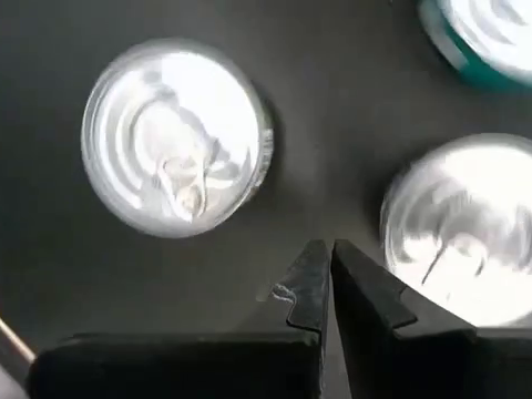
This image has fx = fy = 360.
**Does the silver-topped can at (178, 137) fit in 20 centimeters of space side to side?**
yes

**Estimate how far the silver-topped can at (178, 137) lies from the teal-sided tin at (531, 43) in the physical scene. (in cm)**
15.2 centimeters

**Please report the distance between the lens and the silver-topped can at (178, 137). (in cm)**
16.4 centimeters

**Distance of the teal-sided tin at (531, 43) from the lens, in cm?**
14.1 centimeters

